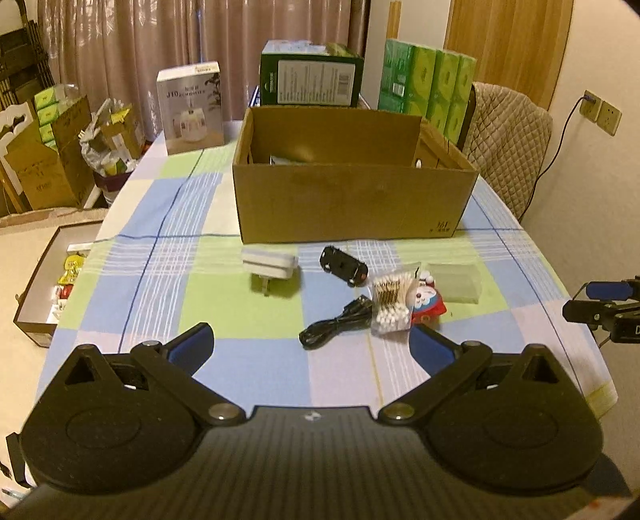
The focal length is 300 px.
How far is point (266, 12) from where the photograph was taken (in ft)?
3.659

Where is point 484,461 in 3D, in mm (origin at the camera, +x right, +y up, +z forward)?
(33, -39, 39)

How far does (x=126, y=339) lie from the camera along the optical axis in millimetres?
291

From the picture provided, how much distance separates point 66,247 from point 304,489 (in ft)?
3.184

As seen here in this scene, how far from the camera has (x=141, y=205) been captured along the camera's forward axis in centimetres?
46.5

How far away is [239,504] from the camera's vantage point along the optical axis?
3.5 cm

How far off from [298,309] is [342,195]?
0.151 meters

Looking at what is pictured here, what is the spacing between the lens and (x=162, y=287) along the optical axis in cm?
35.2

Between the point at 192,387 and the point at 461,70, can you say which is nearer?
the point at 192,387

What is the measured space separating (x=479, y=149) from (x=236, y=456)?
37.92 inches

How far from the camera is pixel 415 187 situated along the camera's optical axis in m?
0.371

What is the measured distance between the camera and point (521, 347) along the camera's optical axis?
0.310 metres

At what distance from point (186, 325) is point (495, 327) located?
38.9 cm

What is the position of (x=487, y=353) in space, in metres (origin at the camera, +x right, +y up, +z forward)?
(0.056, -0.032, 0.080)

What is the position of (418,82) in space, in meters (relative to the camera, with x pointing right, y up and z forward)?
(0.229, 0.372, 0.541)

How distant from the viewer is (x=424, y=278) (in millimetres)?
344

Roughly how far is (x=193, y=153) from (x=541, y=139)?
109.3 centimetres

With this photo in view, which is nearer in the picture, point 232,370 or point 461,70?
point 232,370

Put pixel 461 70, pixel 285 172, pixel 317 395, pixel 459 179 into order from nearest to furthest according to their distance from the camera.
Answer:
pixel 317 395, pixel 285 172, pixel 459 179, pixel 461 70

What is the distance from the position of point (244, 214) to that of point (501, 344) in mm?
375

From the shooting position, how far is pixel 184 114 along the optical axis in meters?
0.534

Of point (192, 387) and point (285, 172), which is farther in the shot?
point (285, 172)

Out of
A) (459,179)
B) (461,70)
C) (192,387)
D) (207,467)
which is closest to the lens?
(207,467)
